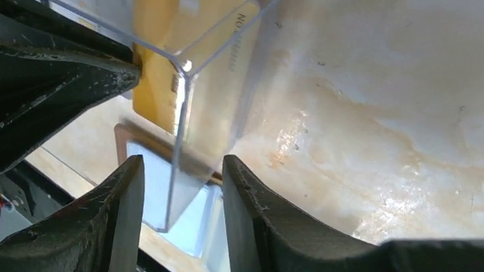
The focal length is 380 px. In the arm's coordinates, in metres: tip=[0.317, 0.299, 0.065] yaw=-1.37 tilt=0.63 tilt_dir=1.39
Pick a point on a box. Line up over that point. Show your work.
Box: at (173, 3)
Where the gripper would land: (236, 105)
Offset right in the picture: about -0.030 m
Offset up in the picture: about 0.045 m
Picture right, in the arm's axes = (cos(yaw), sin(yaw)) = (cos(-1.37), sin(-1.37)) = (0.199, -0.980)
Picture up, in the arm's axes = (-sin(yaw), cos(yaw)) = (0.980, 0.199)
Move = offset right * picture right + offset up * picture up = -0.030 * (0.199, -0.980) + 0.045 * (0.980, 0.199) = (0.038, 0.038) m
New position = tip + move = (0.317, 0.299) + (0.038, 0.038) = (0.355, 0.337) m
Length of the move = sqrt(0.038^2 + 0.038^2) = 0.054 m
Lined up to begin with (within 0.02 m)? 0.054 >= 0.02, so no
